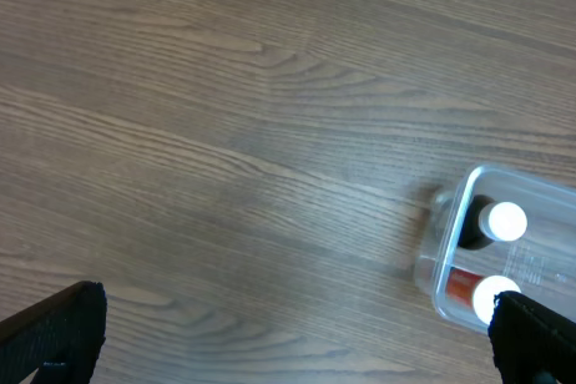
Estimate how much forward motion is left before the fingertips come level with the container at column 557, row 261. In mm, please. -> Looks like 263 millimetres.
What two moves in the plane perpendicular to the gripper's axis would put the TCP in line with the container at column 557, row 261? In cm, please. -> The gripper should go 27.3 centimetres to the right and 20.6 centimetres down.
